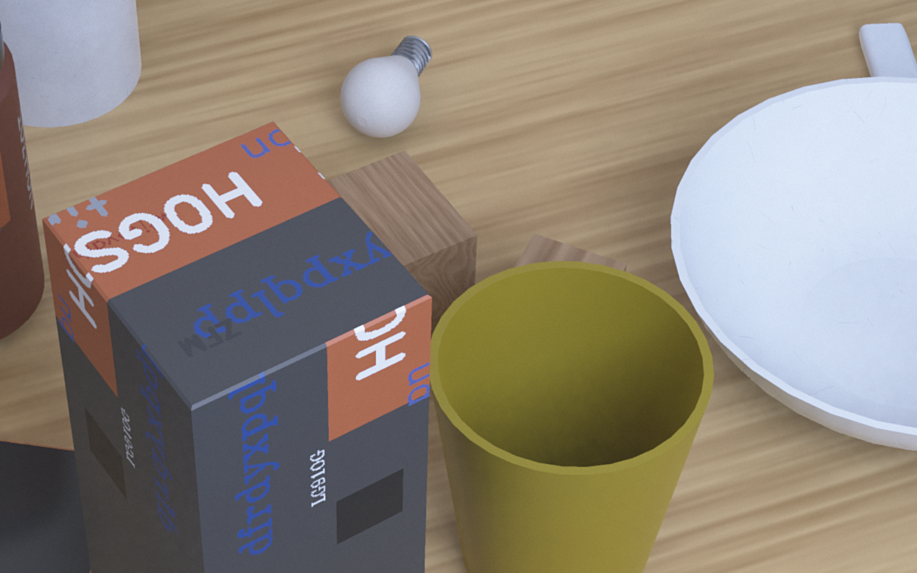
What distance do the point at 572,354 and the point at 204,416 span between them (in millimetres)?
221

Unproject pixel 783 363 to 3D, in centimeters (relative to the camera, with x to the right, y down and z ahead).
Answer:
(11.4, 2.7, 85.0)

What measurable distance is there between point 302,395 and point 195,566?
62 mm

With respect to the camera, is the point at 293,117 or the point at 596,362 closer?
the point at 596,362

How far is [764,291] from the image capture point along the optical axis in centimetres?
87.2

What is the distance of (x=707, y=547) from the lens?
2.628 ft

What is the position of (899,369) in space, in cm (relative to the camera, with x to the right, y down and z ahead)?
(15.5, 2.9, 85.2)

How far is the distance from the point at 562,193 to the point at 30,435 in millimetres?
223

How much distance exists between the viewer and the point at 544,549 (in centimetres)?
73.9

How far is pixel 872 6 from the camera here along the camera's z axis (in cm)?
99.6

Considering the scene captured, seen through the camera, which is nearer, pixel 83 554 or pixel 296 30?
pixel 83 554

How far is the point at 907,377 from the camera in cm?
85.0

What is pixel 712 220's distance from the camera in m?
0.86

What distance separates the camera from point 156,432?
612mm

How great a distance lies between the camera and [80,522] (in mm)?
791

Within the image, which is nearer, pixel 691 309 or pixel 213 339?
pixel 213 339

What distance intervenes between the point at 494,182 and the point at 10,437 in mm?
212
